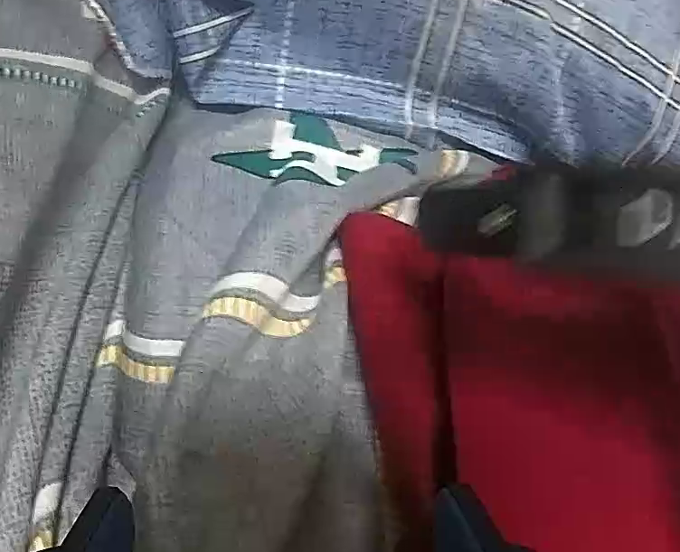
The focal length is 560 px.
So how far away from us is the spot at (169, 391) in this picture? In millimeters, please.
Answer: 156 millimeters
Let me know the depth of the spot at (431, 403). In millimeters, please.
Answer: 173 millimeters
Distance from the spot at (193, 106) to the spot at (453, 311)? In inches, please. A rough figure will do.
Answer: 7 inches
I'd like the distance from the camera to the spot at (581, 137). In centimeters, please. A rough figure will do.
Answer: 31 centimeters
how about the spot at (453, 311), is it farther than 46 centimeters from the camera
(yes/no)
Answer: no
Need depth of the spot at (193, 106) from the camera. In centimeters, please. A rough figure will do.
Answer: 29 centimeters
